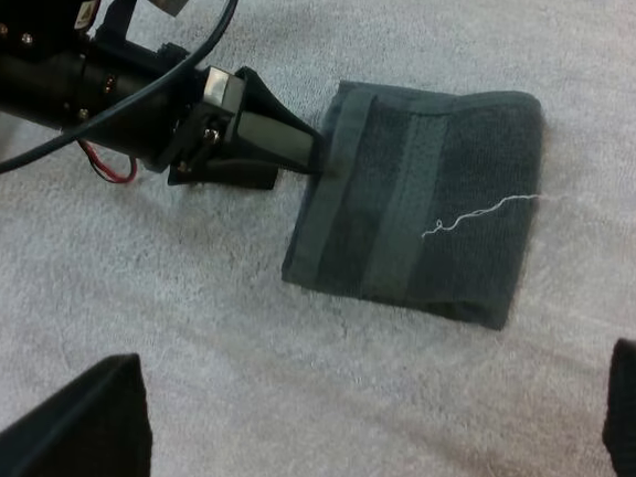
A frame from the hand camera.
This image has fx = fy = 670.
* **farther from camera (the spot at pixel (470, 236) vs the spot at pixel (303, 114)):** The spot at pixel (303, 114).
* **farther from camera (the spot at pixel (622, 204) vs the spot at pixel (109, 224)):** The spot at pixel (109, 224).
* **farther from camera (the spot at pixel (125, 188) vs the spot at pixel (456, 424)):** The spot at pixel (125, 188).
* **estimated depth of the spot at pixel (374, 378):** 16 inches.
